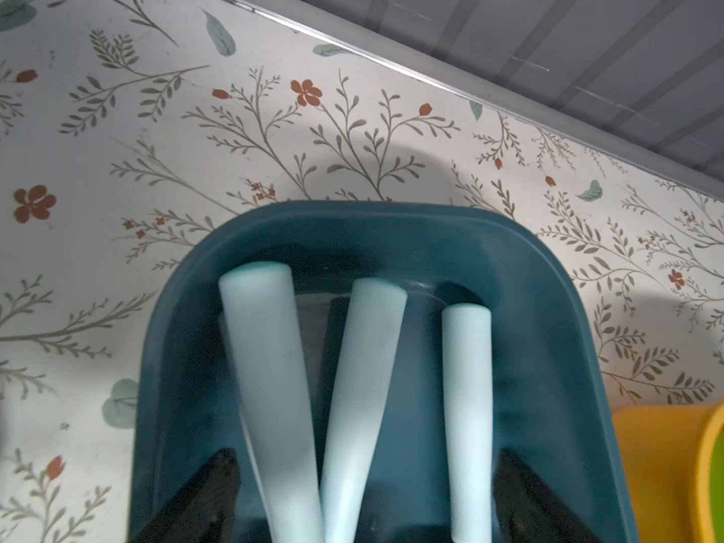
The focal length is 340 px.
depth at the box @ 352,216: 13 cm
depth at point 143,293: 16 cm
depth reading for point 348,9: 25 cm
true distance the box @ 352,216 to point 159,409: 8 cm
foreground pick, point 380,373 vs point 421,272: point 380,373
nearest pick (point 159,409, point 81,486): point 159,409
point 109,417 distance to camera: 14 cm
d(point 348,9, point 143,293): 23 cm
